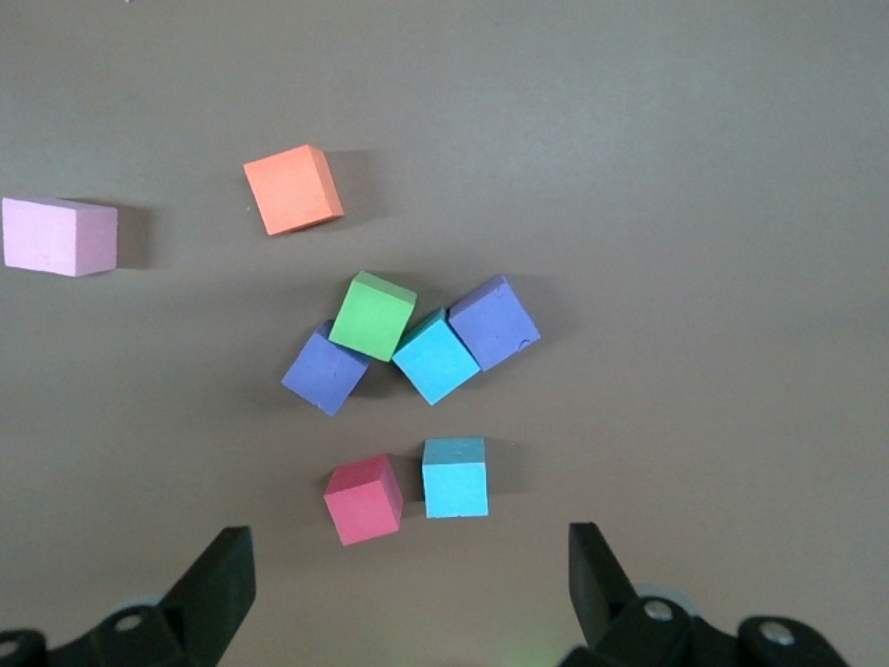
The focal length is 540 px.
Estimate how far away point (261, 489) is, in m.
0.591
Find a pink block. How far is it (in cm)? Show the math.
Position in the image: (363, 496)
Opposite edges: (353, 463), (374, 536)
Span in pixels = √((374 − 353)² + (536 − 463)²) = 76 px
True span ≈ 7.8 cm
Distance from the camera = focal length × true span / span in pixels = 540 × 7.8 / 76 = 55.4 cm
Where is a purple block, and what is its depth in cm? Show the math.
Position in the image: (492, 323)
Opposite edges: (462, 341), (521, 305)
Span in pixels = √((521 − 462)² + (341 − 305)²) = 69 px
True span ≈ 6.2 cm
Distance from the camera = focal length × true span / span in pixels = 540 × 6.2 / 69 = 48.5 cm
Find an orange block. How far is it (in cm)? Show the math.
Position in the image: (292, 181)
Opposite edges: (258, 201), (331, 177)
Span in pixels = √((331 − 258)² + (201 − 177)²) = 77 px
True span ≈ 6.7 cm
Distance from the camera = focal length × true span / span in pixels = 540 × 6.7 / 77 = 47.0 cm
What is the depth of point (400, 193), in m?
0.512
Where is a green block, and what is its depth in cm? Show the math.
Position in the image: (378, 306)
Opposite edges: (343, 304), (403, 330)
Span in pixels = √((403 − 343)² + (330 − 304)²) = 65 px
True span ≈ 5.8 cm
Distance from the camera = focal length × true span / span in pixels = 540 × 5.8 / 65 = 48.2 cm
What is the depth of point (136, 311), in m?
0.543
